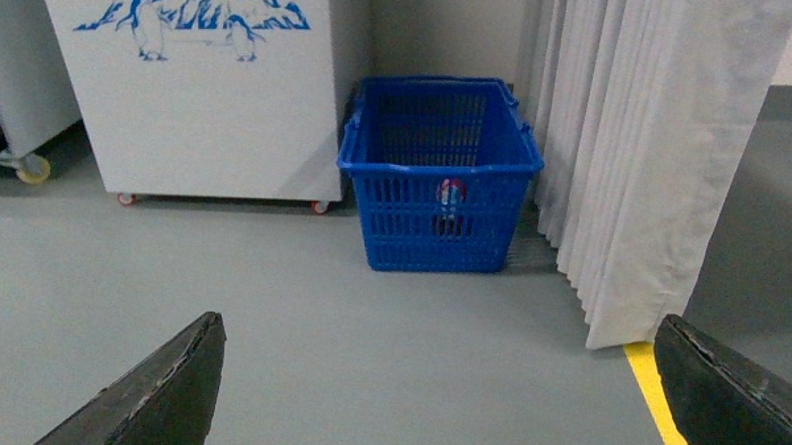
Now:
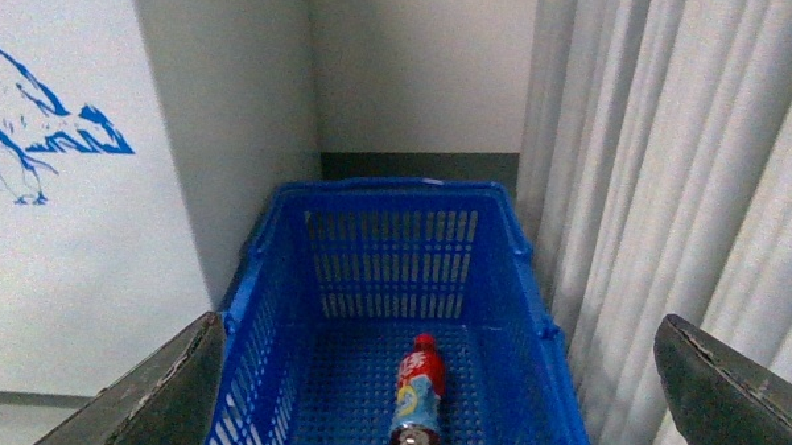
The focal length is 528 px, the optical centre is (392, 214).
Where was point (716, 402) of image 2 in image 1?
on the gripper
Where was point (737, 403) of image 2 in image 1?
on the gripper
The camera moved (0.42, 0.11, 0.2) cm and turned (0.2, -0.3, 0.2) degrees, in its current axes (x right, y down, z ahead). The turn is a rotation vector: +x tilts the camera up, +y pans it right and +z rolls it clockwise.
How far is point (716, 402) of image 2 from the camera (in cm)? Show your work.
Same point in image 1: it moves with the camera, so can't triangulate
Depth by eye ≈ 8.2 cm
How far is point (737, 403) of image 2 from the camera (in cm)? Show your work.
Same point in image 1: it moves with the camera, so can't triangulate
Depth by eye ≈ 7.8 cm
